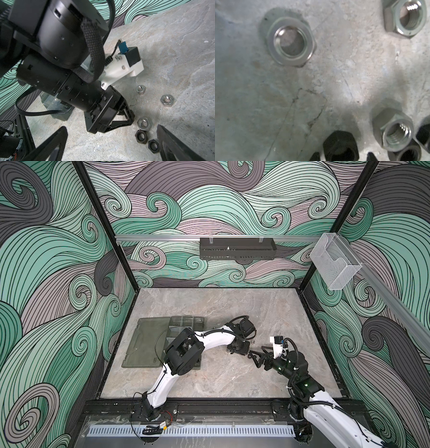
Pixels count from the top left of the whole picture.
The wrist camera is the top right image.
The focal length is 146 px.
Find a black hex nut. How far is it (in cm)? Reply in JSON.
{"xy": [341, 151], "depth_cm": 9.6}
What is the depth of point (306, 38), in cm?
7.0
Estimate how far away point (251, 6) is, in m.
0.070
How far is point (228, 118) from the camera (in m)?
0.079
